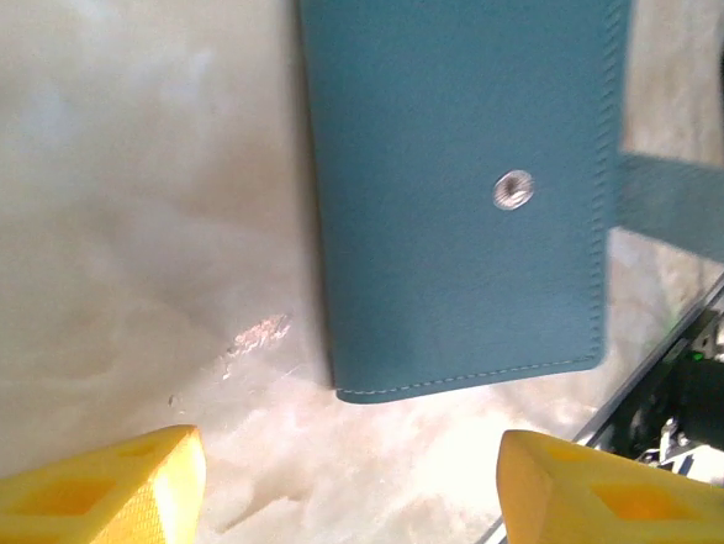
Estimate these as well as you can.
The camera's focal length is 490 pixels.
For the spot at pixel x=460, y=380 and the spot at pixel x=153, y=236, whose distance to the camera is larger? Use a full sentence. -> Of the spot at pixel x=460, y=380 and the spot at pixel x=153, y=236, the camera is farther from the spot at pixel x=460, y=380.
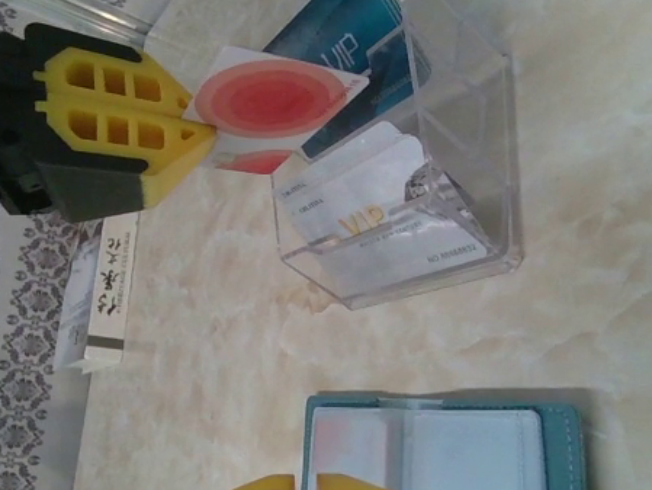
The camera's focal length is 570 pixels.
For the spot at pixel x=301, y=213 and the spot at pixel x=112, y=124, whose distance to the camera is larger? Use a full sentence. -> Of the spot at pixel x=301, y=213 and the spot at pixel x=112, y=124, the camera is farther from the spot at pixel x=301, y=213.
